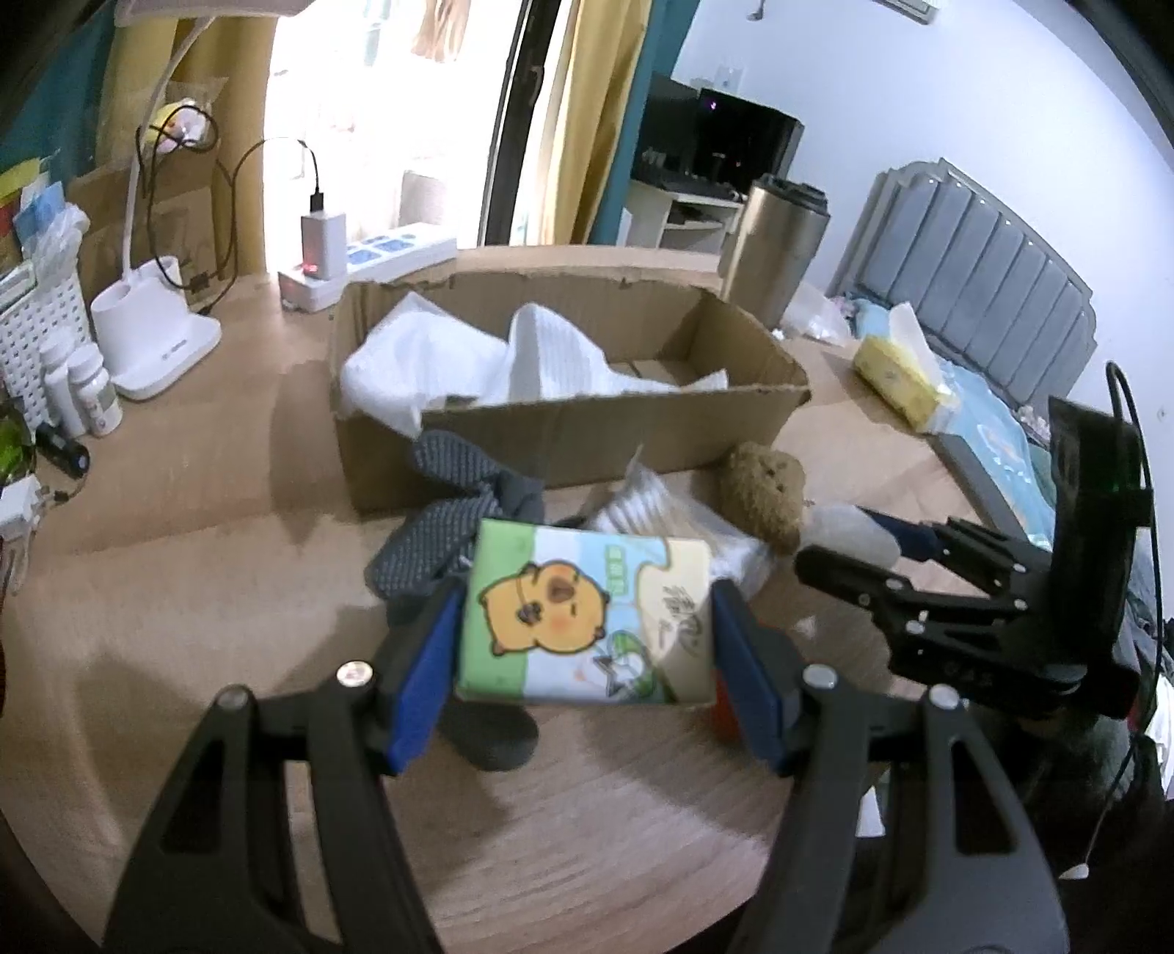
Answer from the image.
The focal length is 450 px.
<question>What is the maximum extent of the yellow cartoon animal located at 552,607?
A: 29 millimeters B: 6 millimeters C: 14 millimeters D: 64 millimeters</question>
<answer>A</answer>
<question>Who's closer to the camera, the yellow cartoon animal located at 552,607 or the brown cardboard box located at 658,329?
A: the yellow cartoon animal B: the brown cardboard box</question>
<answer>A</answer>
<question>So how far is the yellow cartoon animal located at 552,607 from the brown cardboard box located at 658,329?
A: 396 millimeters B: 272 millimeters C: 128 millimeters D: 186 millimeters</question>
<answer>B</answer>
